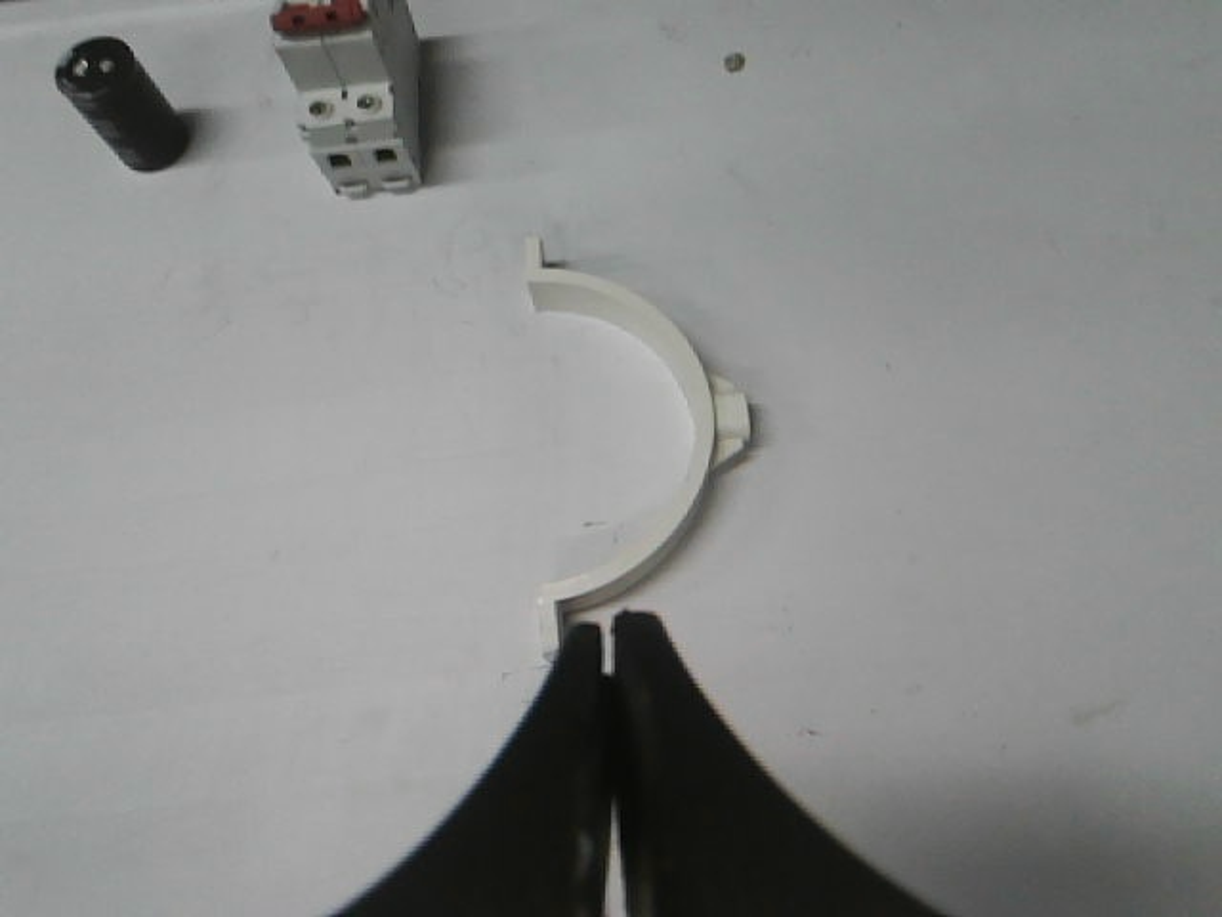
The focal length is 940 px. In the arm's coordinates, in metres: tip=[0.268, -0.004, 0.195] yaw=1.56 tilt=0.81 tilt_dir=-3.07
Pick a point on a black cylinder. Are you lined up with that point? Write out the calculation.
Black cylinder: at (104, 81)
Going straight down, the gripper lands at: (679, 810)
Gap right in the picture ≈ -0.200 m
Gap up in the picture ≈ 0.252 m
Picture right, in the arm's axes = (cos(yaw), sin(yaw)) = (cos(1.56), sin(1.56)) = (0.011, 1.000)
Picture up, in the arm's axes = (-sin(yaw), cos(yaw)) = (-1.000, 0.011)
Move = gap right × picture right + gap up × picture up = -0.200 × (0.011, 1.000) + 0.252 × (-1.000, 0.011) = (-0.254, -0.197) m
Goal = tip + move = (0.268, -0.004) + (-0.254, -0.197) = (0.014, -0.201) m
Length of the move = √((-0.254)² + (-0.197)²) = 0.321 m
Lined up (within 0.02 m)? 0.321 ≥ 0.02, so no
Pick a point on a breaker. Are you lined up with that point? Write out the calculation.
Breaker: at (350, 52)
Going straight down, the gripper lands at: (679, 810)
Gap right in the picture ≈ -0.102 m
Gap up in the picture ≈ 0.244 m
Picture right, in the arm's axes = (cos(yaw), sin(yaw)) = (cos(1.56), sin(1.56)) = (0.011, 1.000)
Picture up, in the arm's axes = (-sin(yaw), cos(yaw)) = (-1.000, 0.011)
Move = gap right × picture right + gap up × picture up = -0.102 × (0.011, 1.000) + 0.244 × (-1.000, 0.011) = (-0.245, -0.099) m
Goal = tip + move = (0.268, -0.004) + (-0.245, -0.099) = (0.023, -0.103) m
Length of the move = √((-0.245)² + (-0.099)²) = 0.264 m
Lined up (within 0.02 m)? 0.264 ≥ 0.02, so no
